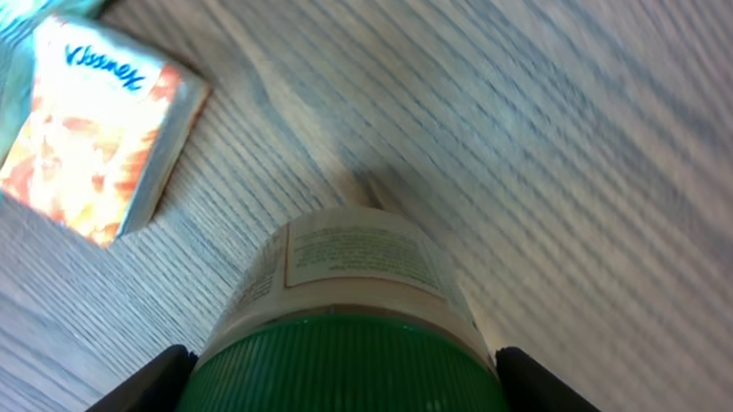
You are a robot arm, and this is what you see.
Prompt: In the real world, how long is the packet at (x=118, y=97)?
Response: It's about 7.4 cm long.

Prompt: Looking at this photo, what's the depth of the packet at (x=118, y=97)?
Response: It's roughly 14.9 cm from the lens.

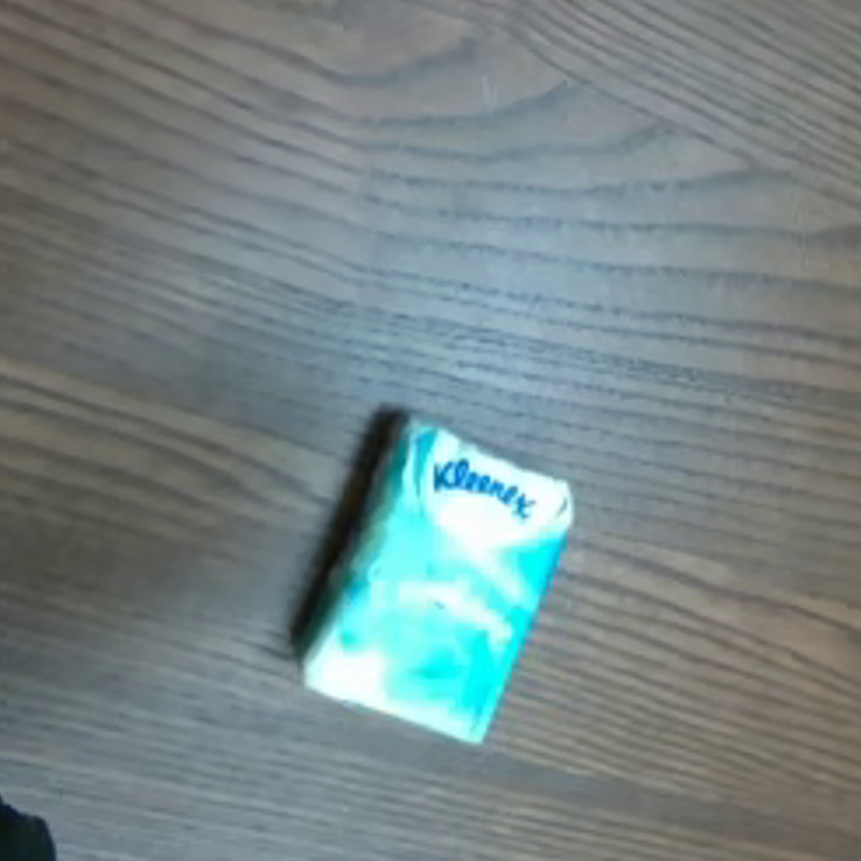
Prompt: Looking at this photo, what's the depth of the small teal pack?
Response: It's roughly 29.6 cm from the lens.

